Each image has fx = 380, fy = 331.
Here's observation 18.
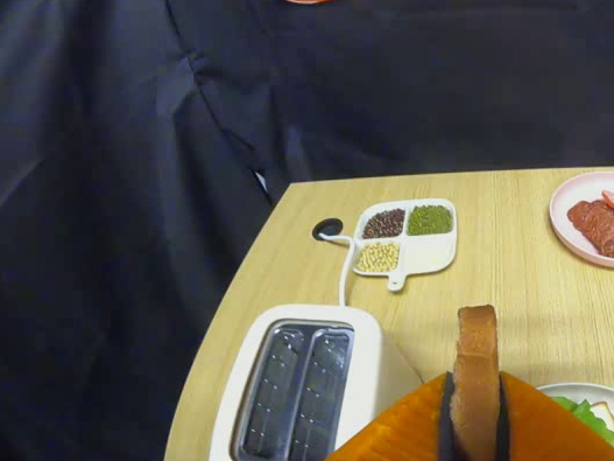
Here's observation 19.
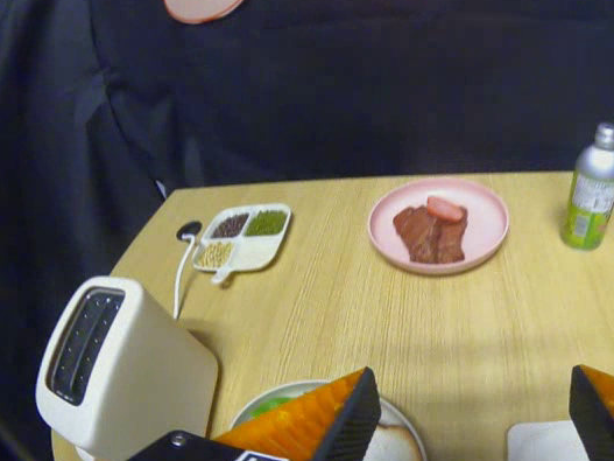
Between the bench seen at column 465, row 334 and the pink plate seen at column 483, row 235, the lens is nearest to the bench.
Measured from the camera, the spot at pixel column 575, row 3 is 0.400 m away.
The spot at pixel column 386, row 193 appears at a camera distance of 0.640 m.
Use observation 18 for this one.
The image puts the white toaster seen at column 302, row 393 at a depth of 0.244 m.
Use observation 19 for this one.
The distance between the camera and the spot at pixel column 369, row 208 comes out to 0.616 m.
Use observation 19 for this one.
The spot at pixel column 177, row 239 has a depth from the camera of 0.688 m.
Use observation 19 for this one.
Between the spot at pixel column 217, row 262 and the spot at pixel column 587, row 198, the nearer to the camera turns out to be the spot at pixel column 587, row 198.
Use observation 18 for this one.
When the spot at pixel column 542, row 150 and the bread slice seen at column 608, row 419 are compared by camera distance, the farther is the spot at pixel column 542, row 150.
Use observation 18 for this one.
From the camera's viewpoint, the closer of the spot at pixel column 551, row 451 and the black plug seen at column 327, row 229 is the spot at pixel column 551, row 451.
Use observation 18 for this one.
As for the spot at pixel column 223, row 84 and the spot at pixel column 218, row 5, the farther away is the spot at pixel column 223, row 84.
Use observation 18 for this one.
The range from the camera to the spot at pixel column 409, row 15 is 0.570 m.
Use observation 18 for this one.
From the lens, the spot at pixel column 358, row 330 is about 0.261 m away.
